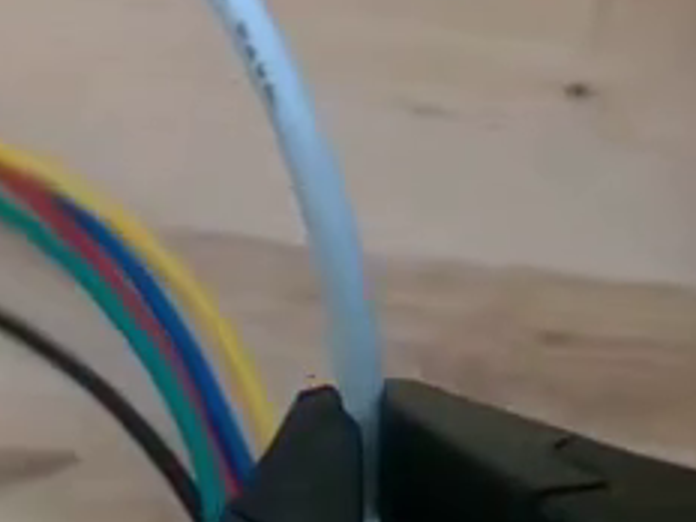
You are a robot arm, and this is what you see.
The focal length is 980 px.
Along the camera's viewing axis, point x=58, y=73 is 0.245m out.
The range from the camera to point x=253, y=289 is 0.238m.
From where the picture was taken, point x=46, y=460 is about 0.225m away.
